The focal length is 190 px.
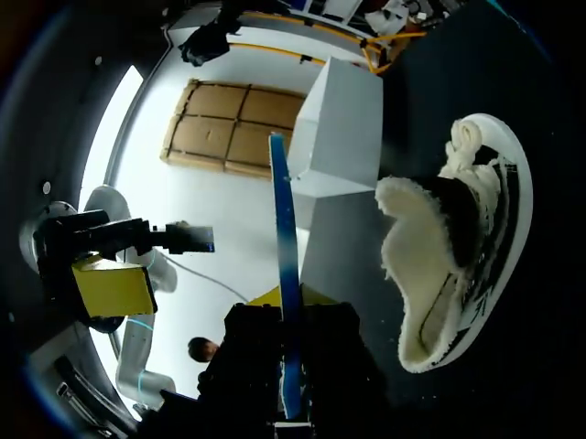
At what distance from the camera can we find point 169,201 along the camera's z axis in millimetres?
1368

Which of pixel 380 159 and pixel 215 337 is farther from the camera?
pixel 215 337

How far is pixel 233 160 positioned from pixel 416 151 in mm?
1328

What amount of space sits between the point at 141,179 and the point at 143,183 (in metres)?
0.043

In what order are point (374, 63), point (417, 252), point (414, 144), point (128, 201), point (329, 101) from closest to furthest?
1. point (417, 252)
2. point (414, 144)
3. point (329, 101)
4. point (128, 201)
5. point (374, 63)

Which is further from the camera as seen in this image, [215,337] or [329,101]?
[215,337]

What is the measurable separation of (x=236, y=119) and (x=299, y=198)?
32.48 inches

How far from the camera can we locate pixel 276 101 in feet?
4.585

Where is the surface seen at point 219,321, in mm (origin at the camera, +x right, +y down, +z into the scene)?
(-652, 913, 1439)

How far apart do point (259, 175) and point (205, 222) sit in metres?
0.571

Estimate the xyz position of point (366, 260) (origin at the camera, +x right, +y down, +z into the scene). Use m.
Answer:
(0.136, 0.080, 0.339)

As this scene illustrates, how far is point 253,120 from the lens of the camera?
137.9cm

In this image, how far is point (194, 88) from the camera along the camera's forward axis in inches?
50.16

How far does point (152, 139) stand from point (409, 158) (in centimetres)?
190.9

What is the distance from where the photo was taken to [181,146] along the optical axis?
1.289 meters

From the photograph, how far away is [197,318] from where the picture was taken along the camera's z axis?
1.392 meters

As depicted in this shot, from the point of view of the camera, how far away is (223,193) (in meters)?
1.453

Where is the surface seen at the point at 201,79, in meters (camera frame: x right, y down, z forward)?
(-0.897, -1.355, 1.382)

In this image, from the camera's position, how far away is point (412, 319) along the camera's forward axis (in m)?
0.147

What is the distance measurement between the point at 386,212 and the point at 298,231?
1.265 m

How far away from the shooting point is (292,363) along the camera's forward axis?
0.072m

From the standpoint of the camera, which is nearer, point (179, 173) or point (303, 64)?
point (179, 173)

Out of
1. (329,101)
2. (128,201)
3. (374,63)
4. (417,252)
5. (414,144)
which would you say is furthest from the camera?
(374,63)
